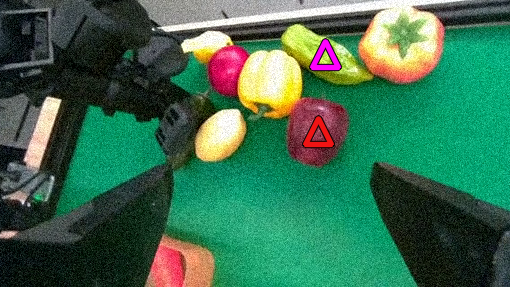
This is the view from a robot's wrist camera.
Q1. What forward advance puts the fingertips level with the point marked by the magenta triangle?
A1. Close to 260 mm.

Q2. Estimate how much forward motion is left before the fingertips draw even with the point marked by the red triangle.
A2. Roughly 193 mm ahead of the tips.

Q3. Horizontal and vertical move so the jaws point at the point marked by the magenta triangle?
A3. 78 mm to the right and 12 mm up should do it.

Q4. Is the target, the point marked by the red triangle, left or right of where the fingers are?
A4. For the point marked by the red triangle, it's right.

